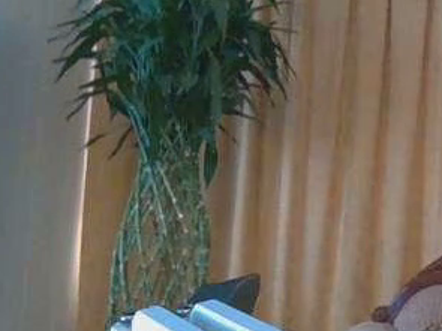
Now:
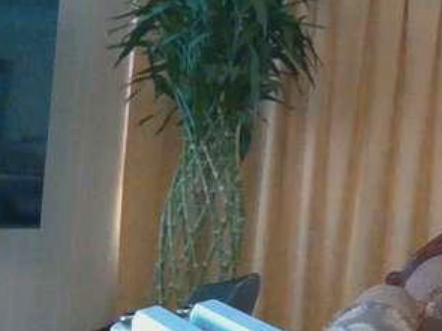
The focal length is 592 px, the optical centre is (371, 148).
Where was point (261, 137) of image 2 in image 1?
[231, 158]
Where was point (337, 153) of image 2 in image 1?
[318, 175]
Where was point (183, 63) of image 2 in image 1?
[136, 74]
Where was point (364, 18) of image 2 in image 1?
[344, 27]
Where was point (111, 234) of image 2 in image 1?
[70, 272]
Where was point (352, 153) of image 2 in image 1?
[334, 174]
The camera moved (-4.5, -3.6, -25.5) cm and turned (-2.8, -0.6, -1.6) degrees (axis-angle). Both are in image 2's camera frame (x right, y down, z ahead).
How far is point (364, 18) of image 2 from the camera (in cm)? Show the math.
In image 1: (344, 27)
Lens distortion: small
With the camera's turn undone = (344, 27) rotated by (2.8, 0.6, 1.6) degrees = (354, -4)
Parallax in y = -4 - 18 = -22 px
Pixels from centre = -4 - 148 = -152 px
Depth = (focal length × move down - pixels from centre × move ahead) / parallax = (592 × (-3.6) - (-152) × (-25.5)) / (-22) = (-2131.2 - 3876) / (-22) = -6007.2 / (-22) = 273.1 cm
